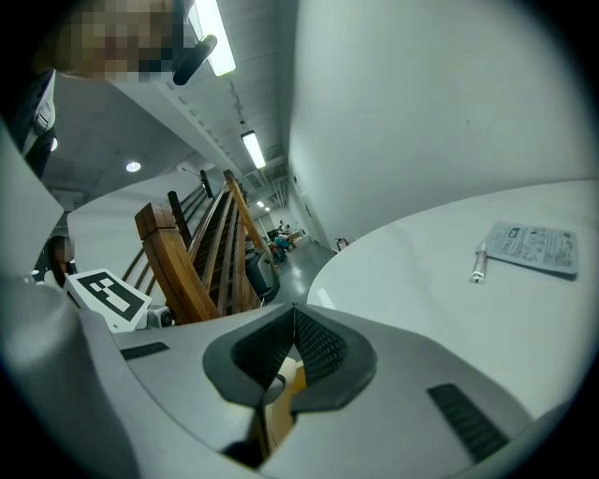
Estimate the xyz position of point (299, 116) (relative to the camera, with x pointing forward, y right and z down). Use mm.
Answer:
(1288, -10, -1336)

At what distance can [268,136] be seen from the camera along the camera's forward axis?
7.252 feet

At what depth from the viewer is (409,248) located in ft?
0.82

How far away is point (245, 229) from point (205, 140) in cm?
164.4

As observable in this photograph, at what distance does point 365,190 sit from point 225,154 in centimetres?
234.9

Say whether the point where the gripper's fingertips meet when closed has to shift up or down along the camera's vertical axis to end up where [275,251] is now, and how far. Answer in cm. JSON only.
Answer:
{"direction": "down", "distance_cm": 35.0}

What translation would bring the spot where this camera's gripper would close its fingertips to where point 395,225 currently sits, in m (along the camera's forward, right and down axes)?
(0.298, 0.314, -0.089)

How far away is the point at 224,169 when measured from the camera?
233.0 cm

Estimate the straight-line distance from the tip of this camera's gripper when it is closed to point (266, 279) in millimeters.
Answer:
2077

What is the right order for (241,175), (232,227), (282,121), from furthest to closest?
1. (241,175)
2. (282,121)
3. (232,227)

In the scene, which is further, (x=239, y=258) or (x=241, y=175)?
(x=241, y=175)

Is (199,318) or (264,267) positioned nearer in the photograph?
(199,318)

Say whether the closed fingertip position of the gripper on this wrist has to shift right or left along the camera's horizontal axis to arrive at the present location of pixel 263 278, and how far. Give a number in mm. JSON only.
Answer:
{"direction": "left", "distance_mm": 519}

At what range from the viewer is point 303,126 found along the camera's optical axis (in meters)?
1.33

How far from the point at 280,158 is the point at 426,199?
9.792 feet

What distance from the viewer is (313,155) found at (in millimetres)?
1539

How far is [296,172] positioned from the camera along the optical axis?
2693mm

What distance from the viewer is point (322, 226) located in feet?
9.08

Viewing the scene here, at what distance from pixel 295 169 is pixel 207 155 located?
1607 mm

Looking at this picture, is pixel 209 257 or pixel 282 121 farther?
pixel 282 121

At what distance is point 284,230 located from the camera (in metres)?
4.65

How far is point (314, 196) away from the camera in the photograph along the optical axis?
2.31 meters

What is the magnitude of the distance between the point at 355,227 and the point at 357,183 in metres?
0.53

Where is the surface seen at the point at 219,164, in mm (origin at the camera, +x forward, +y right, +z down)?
(2087, -1383, -1254)

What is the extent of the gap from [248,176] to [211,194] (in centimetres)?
188.9

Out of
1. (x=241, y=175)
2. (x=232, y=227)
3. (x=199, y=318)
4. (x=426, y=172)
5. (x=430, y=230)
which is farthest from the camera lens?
(x=241, y=175)

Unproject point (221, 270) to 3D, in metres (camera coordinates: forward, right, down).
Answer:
(1.186, -0.723, 0.312)
